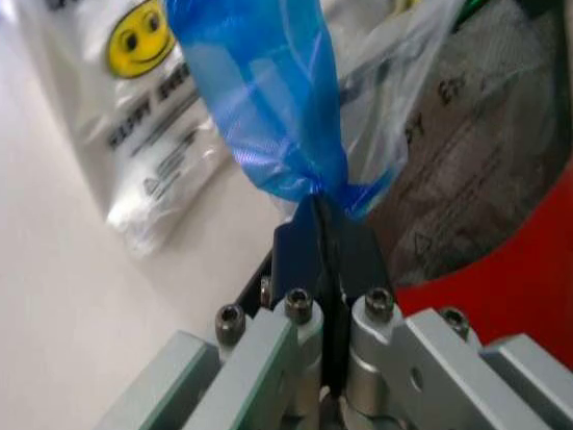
Query: distance from camera to the spot at pixel (55, 251) (cm)?
Result: Somewhere near 39.4 cm.
Query: From the camera, how far is the spot at pixel (494, 165) (cm)?
Result: Approximately 18.5 cm.
Query: How much distance separates the camera from the spot at pixel (500, 231) (cm)?
Result: Around 19.2 cm.
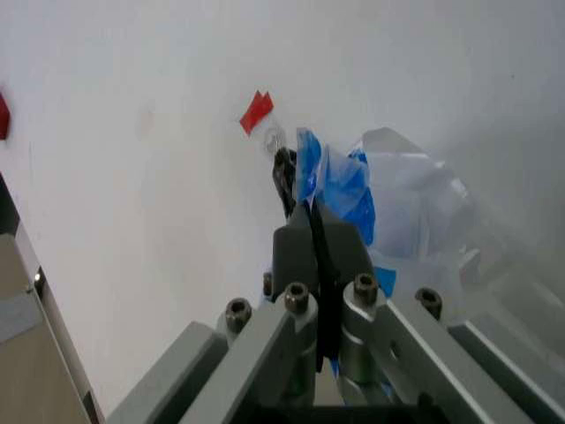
Query: distance from camera to the spot at pixel (469, 54) (cm)?
Result: Somewhere near 30.1 cm.
Query: From the camera, how far is the spot at pixel (138, 374) (cm)?
Result: Approximately 68.4 cm.
Query: How much distance separates the camera from the spot at pixel (263, 227) (cm)?
Result: Around 45.8 cm.
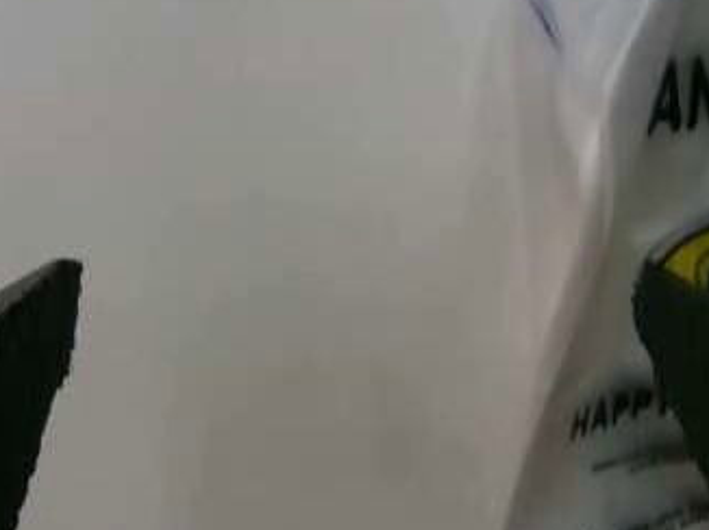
Query: distance from camera to the spot at pixel (420, 392) (cm)?
Result: Somewhere near 42.0 cm.
Query: From the camera, how far is the spot at pixel (349, 387) (cm)?
Result: Approximately 41.3 cm.
Query: How much distance separates the camera from the spot at pixel (22, 350) (cm)?
Result: Around 9.7 cm.
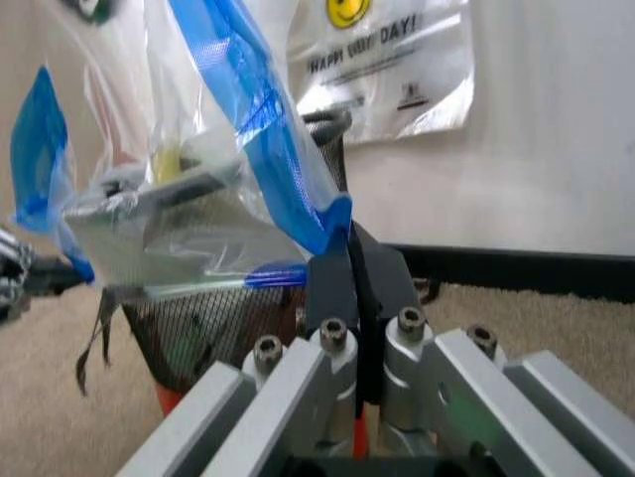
Query: distance from camera to the spot at pixel (631, 411) (cm)?
Result: Somewhere near 30.0 cm.
Query: From the camera, how far is the spot at pixel (33, 36) (cm)?
Result: Approximately 171.2 cm.
Query: How much distance separates the camera from the spot at pixel (450, 113) (cm)?
Result: Around 40.0 cm.
